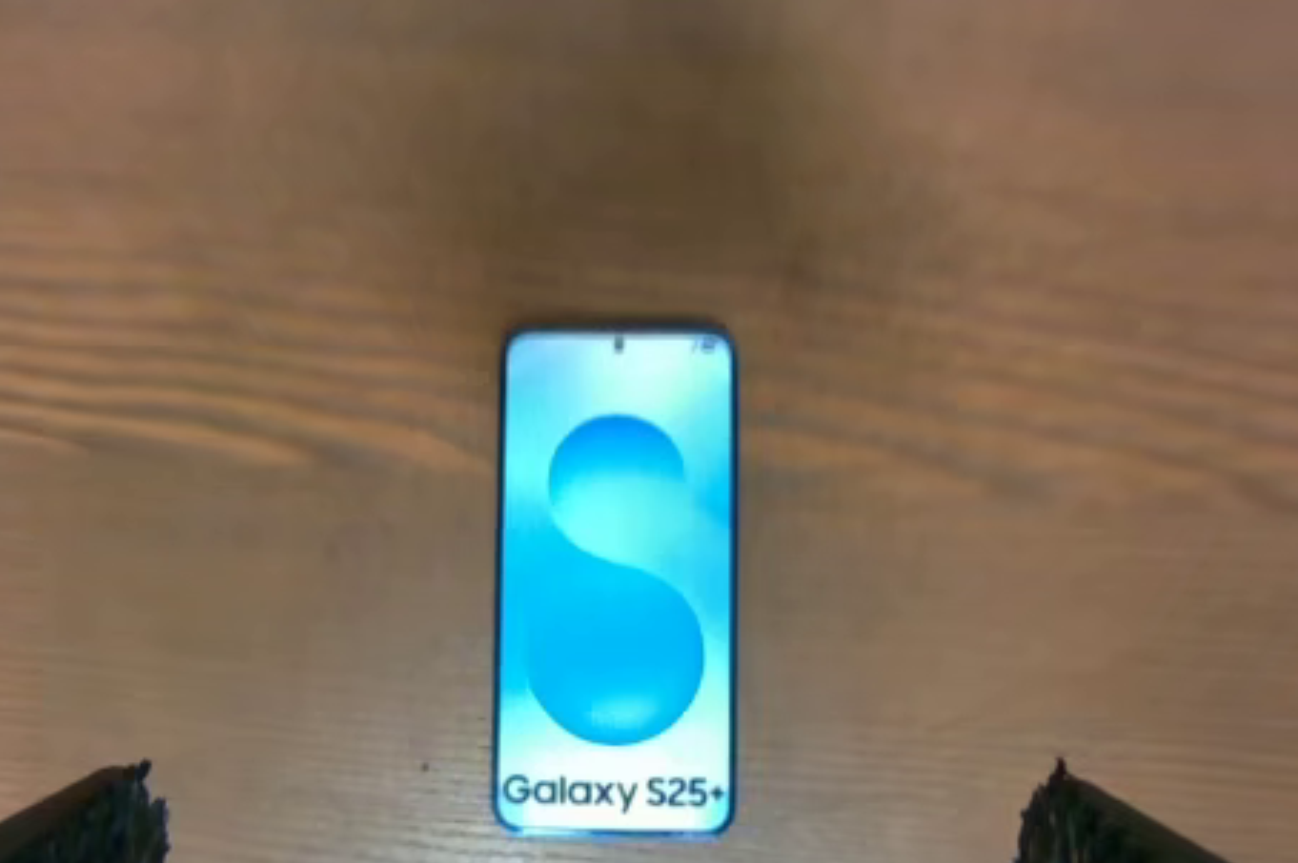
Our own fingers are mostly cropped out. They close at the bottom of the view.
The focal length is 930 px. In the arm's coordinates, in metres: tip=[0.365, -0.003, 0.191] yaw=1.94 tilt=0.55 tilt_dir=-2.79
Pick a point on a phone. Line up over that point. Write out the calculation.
Phone: pixel (613, 747)
Going straight down, the gripper lands at: (587, 661)
Offset right in the picture ≈ 0.008 m
Offset up in the picture ≈ -0.027 m
Picture right, in the arm's axes = (cos(yaw), sin(yaw)) = (cos(1.94), sin(1.94)) = (-0.361, 0.933)
Picture up, in the arm's axes = (-sin(yaw), cos(yaw)) = (-0.933, -0.361)
Move = offset right · picture right + offset up · picture up = 0.008 · (-0.361, 0.933) + (-0.027) · (-0.933, -0.361) = (0.022, 0.017) m
New position = tip + move = (0.365, -0.003) + (0.022, 0.017) = (0.387, 0.014) m
Length of the move = √(0.022² + 0.017²) = 0.028 m
Already lined up (within 0.02 m)? 0.028 ≥ 0.02, so no
